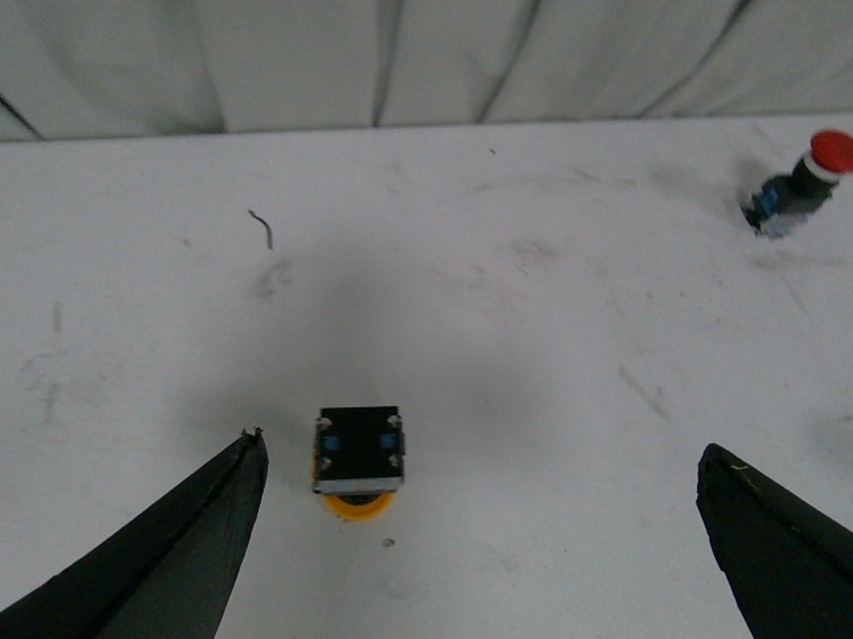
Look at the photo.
Measured sideways from the fingers, the position of the red button is 25.6 centimeters to the right.
Measured from the camera, the red button is 34.5 centimeters away.
